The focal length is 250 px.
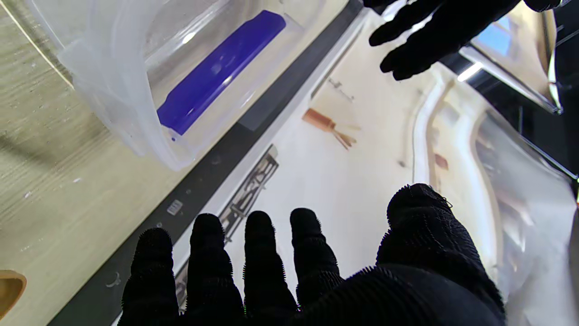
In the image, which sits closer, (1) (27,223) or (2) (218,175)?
(1) (27,223)

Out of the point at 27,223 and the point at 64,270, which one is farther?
the point at 64,270

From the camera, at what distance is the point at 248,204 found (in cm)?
50.1

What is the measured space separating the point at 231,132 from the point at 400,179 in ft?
1.624

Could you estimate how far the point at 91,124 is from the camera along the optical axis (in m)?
0.168

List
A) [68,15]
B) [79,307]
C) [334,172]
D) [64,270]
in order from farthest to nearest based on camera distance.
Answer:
[334,172]
[79,307]
[64,270]
[68,15]

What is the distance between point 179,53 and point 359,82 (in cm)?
70.3

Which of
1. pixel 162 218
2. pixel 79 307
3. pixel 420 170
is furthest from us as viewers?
pixel 420 170

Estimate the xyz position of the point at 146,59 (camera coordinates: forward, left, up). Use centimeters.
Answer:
(17.2, 9.4, 7.3)

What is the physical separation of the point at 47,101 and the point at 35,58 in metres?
0.026

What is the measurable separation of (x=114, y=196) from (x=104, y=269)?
0.191m

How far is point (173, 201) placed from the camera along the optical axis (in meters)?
0.457

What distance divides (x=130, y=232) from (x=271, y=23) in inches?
14.44

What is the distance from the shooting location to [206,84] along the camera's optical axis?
0.635ft

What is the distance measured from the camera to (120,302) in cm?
36.3

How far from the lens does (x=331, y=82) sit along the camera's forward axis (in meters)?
0.751

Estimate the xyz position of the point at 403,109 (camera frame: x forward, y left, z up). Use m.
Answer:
(0.825, -0.409, 0.185)

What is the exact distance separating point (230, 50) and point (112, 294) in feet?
1.276

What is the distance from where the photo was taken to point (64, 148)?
6.29 inches

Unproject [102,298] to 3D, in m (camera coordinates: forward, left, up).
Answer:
(0.358, 0.261, -0.196)

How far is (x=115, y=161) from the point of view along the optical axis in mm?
224

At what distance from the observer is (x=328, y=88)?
739 mm

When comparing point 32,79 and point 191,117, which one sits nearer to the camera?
point 32,79
